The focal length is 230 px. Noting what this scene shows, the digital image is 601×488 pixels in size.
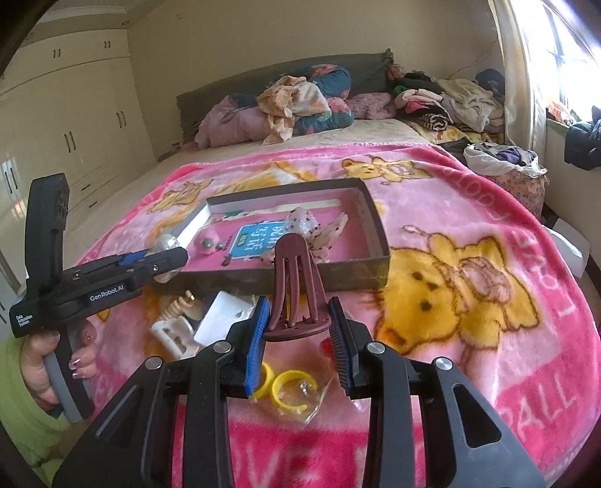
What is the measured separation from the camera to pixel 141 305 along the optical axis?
0.865 feet

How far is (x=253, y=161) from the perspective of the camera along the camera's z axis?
73.3 centimetres

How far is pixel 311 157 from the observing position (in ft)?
2.20

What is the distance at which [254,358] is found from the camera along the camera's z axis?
0.252ft

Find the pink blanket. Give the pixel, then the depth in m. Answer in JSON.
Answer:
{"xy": [469, 233], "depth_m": 0.264}

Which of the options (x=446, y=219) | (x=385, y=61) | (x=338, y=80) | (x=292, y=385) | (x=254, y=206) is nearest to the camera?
(x=292, y=385)

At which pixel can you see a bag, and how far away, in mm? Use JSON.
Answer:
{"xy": [289, 386], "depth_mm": 160}

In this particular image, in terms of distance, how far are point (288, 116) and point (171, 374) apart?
128.4cm

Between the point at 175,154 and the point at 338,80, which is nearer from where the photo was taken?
the point at 338,80

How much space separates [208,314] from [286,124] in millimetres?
1177

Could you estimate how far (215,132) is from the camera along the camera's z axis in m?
1.40

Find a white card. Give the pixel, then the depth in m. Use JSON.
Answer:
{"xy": [222, 319], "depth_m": 0.211}

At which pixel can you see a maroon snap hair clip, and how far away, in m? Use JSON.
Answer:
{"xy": [295, 285], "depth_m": 0.132}

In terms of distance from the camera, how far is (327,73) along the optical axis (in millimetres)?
1138

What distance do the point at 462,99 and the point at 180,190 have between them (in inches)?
68.82

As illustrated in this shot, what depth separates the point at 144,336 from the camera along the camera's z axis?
222 millimetres

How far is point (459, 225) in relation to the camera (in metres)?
0.28

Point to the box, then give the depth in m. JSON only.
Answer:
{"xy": [375, 225], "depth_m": 0.277}

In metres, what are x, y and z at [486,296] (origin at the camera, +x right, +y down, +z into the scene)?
(0.196, 0.052, 0.178)

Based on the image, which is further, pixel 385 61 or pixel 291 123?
pixel 385 61

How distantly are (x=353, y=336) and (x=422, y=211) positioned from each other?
322 mm

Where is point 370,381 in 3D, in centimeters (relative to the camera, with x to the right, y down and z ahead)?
(2.3, 4.4, 6.3)
